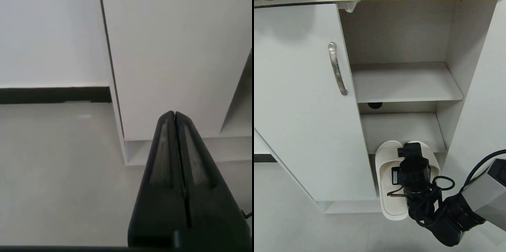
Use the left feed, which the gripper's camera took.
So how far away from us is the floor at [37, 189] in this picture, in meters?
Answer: 0.465 meters
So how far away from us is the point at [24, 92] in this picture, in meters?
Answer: 0.581 meters
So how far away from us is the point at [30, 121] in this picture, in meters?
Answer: 0.566 meters
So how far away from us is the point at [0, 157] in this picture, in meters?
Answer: 0.514 meters
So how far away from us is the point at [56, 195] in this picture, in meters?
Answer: 0.454 meters
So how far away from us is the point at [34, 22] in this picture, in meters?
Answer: 0.456 meters
